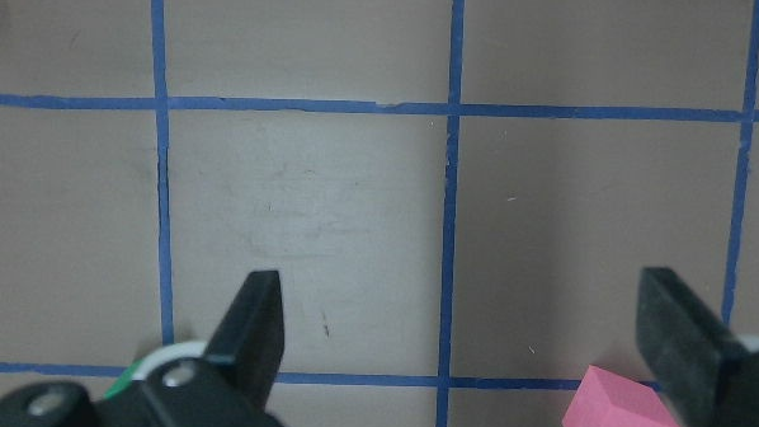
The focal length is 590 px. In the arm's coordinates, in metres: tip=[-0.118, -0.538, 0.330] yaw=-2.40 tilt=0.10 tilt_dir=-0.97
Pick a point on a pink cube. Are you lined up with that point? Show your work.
Pink cube: at (613, 409)
Where the gripper would land: (435, 140)
Offset right in the picture: about 0.132 m
Offset up in the picture: about -0.199 m
Picture right, in the arm's axes = (cos(yaw), sin(yaw)) = (cos(-2.40), sin(-2.40)) = (-0.737, -0.675)
Picture up, in the arm's axes = (-sin(yaw), cos(yaw)) = (0.675, -0.737)
Move = offset right * picture right + offset up * picture up = 0.132 * (-0.737, -0.675) + (-0.199) * (0.675, -0.737) = (-0.232, 0.058) m
Goal = tip + move = (-0.118, -0.538) + (-0.232, 0.058) = (-0.350, -0.480) m
Distance to move = sqrt((-0.232)^2 + 0.058^2) = 0.239 m
Lined up (within 0.02 m)? 0.239 >= 0.02, so no
